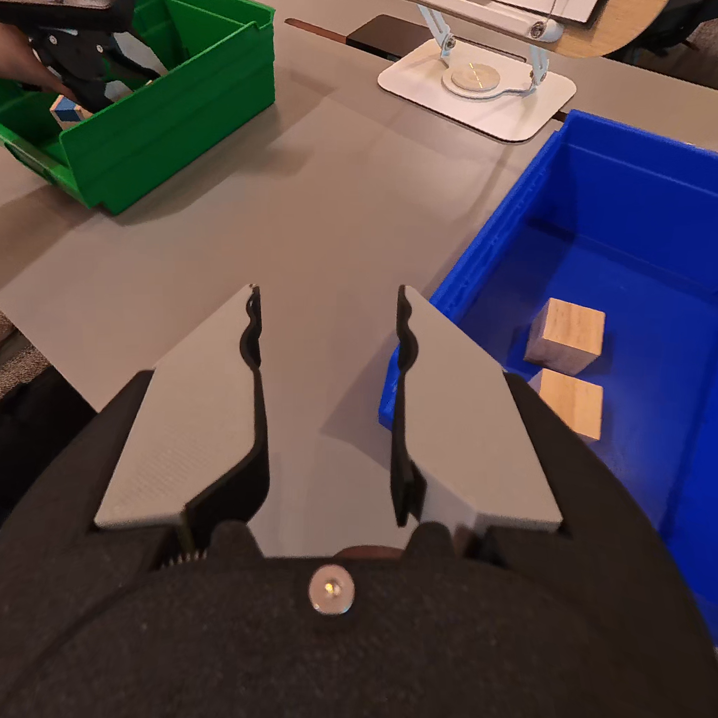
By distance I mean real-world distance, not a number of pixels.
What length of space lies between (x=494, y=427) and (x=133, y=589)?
6.7 centimetres

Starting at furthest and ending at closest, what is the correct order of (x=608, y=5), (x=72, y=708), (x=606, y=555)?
(x=608, y=5), (x=606, y=555), (x=72, y=708)

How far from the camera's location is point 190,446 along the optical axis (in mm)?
73

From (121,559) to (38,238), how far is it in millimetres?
463

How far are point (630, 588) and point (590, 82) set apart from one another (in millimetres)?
659

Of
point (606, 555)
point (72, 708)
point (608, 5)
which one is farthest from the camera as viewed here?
point (608, 5)

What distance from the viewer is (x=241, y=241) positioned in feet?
1.231

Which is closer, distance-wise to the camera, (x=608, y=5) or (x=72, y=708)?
(x=72, y=708)

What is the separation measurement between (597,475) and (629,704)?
35mm

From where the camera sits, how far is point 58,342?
1.050 ft

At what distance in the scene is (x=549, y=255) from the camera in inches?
14.83

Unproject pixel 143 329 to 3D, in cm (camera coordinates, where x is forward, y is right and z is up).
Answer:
(32.9, -19.6, 2.9)

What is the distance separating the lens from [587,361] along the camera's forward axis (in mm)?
298

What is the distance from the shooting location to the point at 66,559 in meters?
0.056

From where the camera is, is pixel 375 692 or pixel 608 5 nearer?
pixel 375 692

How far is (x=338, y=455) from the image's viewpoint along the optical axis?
29.2 centimetres

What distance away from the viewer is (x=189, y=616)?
1.92 inches

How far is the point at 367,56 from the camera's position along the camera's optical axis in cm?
53.3

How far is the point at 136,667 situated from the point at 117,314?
1.182 feet

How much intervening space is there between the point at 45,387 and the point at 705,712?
0.628 metres

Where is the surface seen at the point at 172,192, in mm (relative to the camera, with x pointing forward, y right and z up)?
(402, -213, 191)

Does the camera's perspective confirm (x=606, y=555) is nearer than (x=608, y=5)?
Yes

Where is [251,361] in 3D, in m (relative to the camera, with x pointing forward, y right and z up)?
(0.096, -0.028, 0.000)
